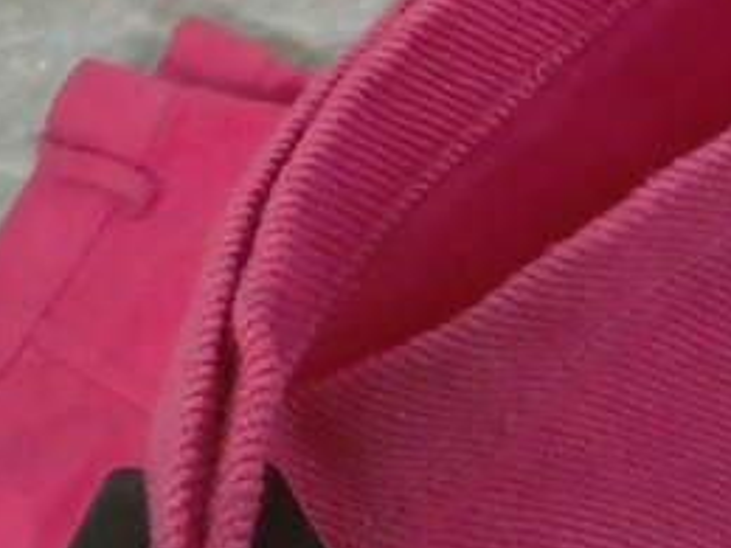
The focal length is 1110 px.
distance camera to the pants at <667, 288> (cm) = 12.9
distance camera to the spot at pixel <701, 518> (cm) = 14.2
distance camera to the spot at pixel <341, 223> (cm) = 10.5
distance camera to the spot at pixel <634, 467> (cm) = 13.7
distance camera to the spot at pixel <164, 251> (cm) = 36.0
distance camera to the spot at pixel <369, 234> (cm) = 10.8
